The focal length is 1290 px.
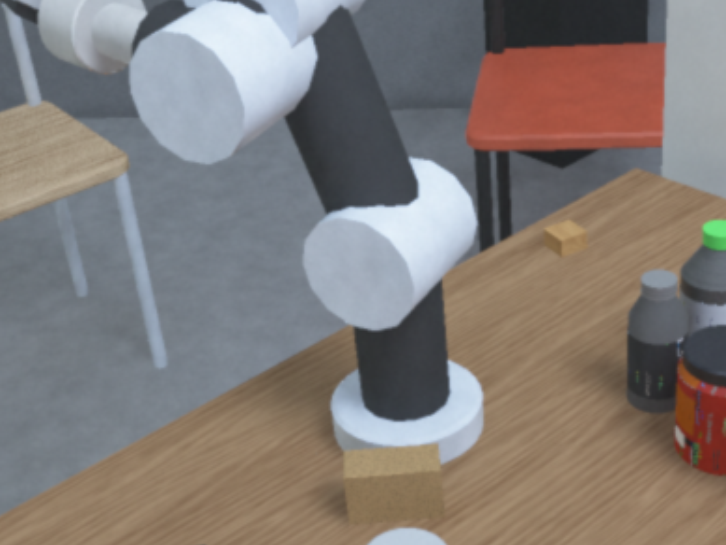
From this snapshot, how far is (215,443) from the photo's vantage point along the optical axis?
116.4 cm

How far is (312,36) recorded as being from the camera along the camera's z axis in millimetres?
966

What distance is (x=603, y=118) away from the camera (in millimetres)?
2295

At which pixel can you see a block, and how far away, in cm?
(566, 237), 138.1 cm

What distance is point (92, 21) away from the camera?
3.416ft

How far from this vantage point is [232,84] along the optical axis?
0.896 meters

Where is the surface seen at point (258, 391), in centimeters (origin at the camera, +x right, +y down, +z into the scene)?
(-10.0, 11.4, 122.8)

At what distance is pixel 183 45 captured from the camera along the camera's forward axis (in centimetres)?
90.1

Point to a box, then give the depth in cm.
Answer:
[392,484], 102.9 cm

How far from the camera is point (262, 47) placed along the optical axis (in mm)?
922

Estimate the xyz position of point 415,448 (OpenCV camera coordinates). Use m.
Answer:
(0.043, 0.144, 1.048)

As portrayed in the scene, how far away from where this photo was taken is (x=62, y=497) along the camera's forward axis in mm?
1117
